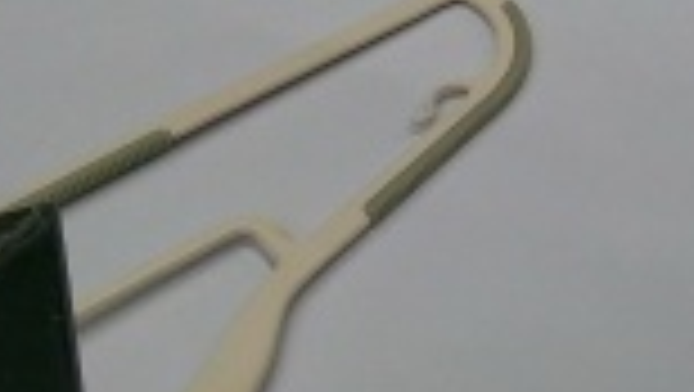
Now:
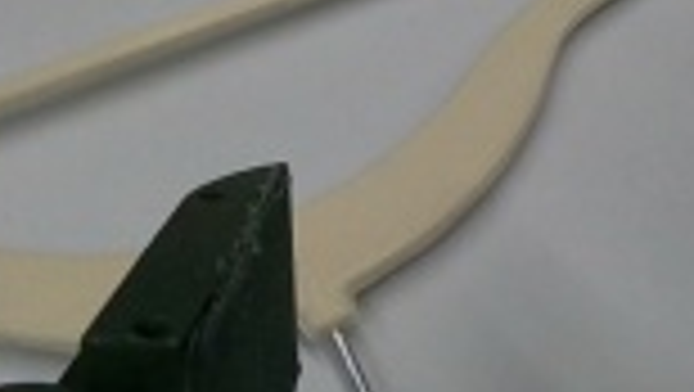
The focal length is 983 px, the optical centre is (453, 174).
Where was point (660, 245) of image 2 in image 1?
out of view
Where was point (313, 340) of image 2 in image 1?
out of view
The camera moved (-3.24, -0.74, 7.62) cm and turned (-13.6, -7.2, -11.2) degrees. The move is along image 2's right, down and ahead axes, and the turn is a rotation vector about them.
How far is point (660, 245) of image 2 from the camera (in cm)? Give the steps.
In image 1: out of view, so can't triangulate
Depth ≈ 16.8 cm
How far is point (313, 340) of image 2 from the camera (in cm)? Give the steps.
In image 1: out of view, so can't triangulate
Depth ≈ 15.9 cm
